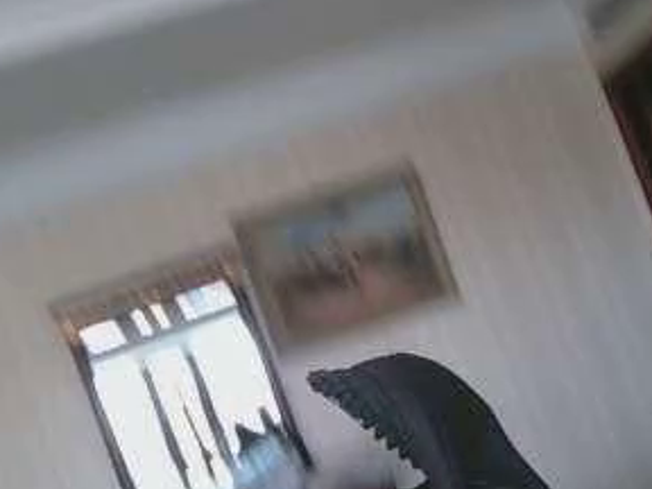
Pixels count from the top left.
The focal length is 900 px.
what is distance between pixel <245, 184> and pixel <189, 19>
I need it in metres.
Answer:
0.94 m
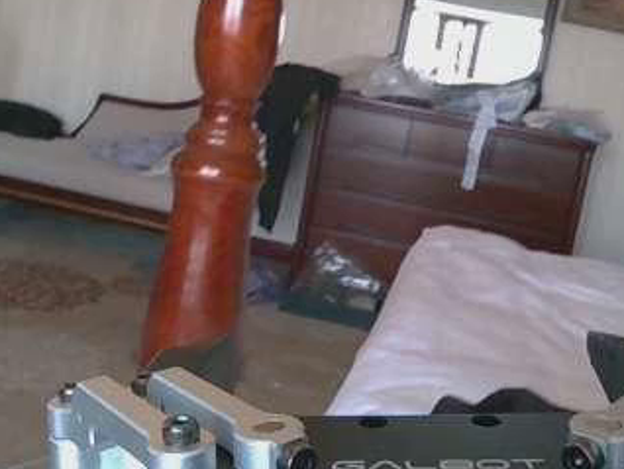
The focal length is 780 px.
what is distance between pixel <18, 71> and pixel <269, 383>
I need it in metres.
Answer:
2.50 m
